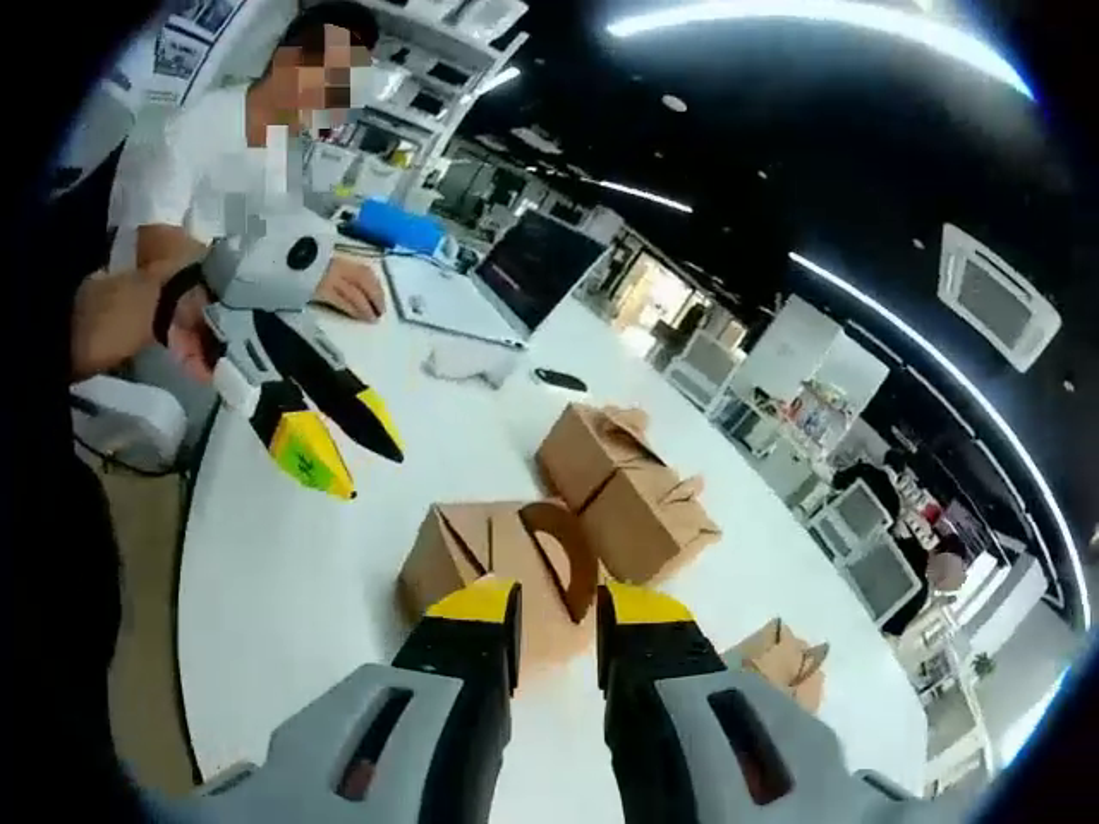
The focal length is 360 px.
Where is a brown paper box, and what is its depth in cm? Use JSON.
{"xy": [593, 442], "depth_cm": 35.7}
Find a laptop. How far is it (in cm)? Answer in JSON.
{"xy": [498, 304], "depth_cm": 75.2}
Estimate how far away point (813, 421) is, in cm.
314.7
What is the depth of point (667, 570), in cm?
30.7
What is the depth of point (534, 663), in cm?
13.1
